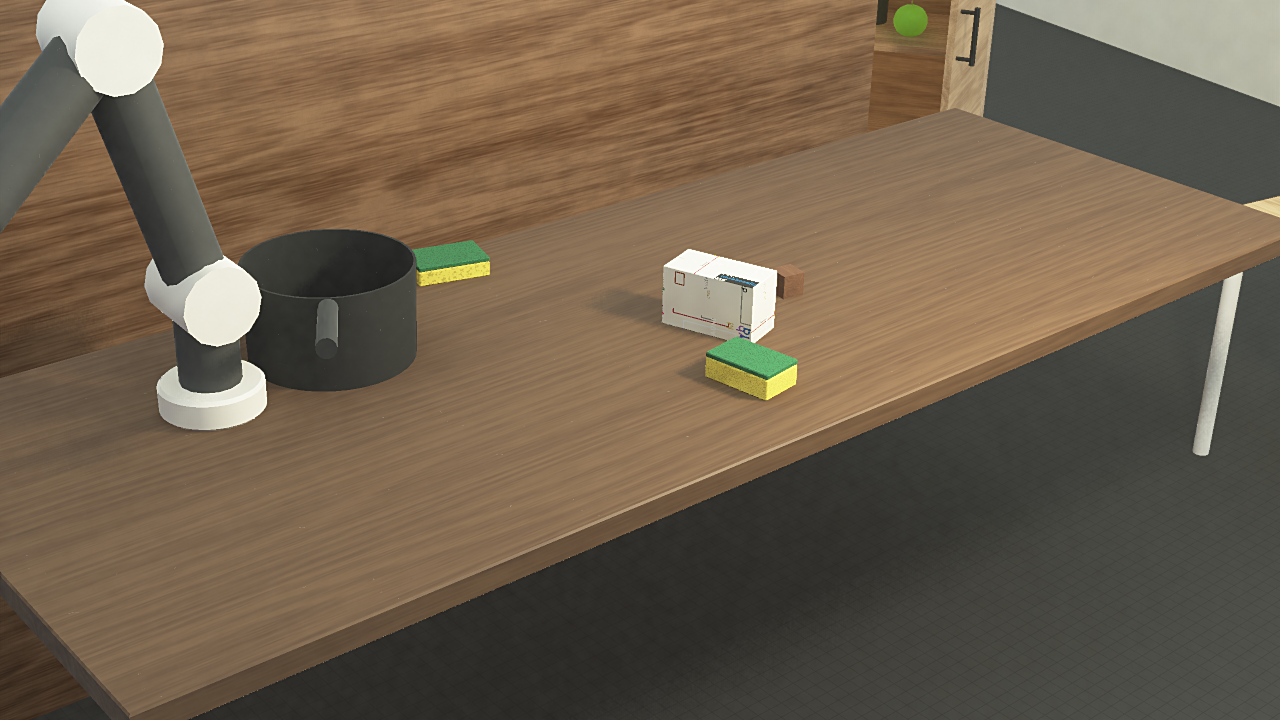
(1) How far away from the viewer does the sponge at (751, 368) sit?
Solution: About 1.98 meters.
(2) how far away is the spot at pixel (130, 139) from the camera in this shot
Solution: It's 1.73 meters away.
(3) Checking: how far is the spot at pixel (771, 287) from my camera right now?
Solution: Roughly 2.12 meters.
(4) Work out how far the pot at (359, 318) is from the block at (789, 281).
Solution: About 0.57 meters, straight-line.
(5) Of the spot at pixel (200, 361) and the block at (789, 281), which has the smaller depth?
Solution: The spot at pixel (200, 361) is in front.
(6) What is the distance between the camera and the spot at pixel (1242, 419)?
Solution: 3.28 meters from the camera.
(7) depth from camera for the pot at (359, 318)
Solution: Looks like 1.95 meters.
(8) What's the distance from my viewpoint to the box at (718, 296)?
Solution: It's 2.10 meters away.
